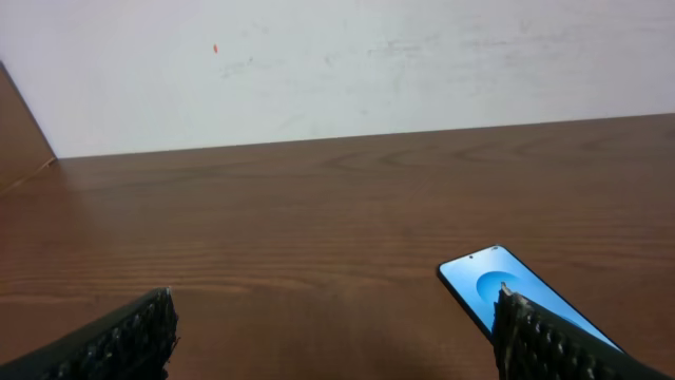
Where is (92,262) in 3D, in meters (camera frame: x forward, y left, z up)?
(0.373, 0.273, -0.079)

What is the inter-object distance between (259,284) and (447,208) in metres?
0.229

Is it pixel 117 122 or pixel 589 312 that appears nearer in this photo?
pixel 589 312

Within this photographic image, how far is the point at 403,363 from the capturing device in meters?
0.248

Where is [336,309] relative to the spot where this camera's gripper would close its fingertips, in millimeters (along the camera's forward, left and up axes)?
(199, 2, -69)

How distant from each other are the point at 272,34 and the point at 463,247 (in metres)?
0.417

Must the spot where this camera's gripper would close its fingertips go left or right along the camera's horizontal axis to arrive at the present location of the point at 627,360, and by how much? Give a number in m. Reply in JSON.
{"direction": "right", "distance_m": 0.053}

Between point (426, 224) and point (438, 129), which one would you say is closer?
point (426, 224)

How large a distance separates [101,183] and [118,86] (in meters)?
0.164

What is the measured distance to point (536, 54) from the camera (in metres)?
0.547

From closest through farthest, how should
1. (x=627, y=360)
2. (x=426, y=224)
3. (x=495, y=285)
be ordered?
(x=627, y=360) < (x=495, y=285) < (x=426, y=224)

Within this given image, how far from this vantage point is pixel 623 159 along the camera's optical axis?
18.63 inches

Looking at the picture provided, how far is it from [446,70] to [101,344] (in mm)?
582

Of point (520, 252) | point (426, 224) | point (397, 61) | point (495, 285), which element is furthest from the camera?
point (397, 61)

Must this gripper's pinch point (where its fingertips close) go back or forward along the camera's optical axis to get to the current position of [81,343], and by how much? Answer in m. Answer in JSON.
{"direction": "back", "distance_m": 0.031}

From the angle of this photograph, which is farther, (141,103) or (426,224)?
(141,103)

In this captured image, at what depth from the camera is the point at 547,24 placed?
0.525 metres

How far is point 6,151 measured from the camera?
1.817 ft

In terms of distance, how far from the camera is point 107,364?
0.071m

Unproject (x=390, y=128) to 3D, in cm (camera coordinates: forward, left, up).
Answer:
(60.6, -8.9, 11.0)

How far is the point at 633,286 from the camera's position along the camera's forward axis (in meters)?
0.289

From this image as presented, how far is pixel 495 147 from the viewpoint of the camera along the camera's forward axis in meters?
0.535

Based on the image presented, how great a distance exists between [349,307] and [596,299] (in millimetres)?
205

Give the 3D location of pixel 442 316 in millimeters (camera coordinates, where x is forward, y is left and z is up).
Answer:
(281, -84, -103)

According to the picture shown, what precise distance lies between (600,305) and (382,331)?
179 mm

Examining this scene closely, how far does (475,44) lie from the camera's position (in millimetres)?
538

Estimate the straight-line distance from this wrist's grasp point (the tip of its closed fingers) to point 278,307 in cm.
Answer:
22.4
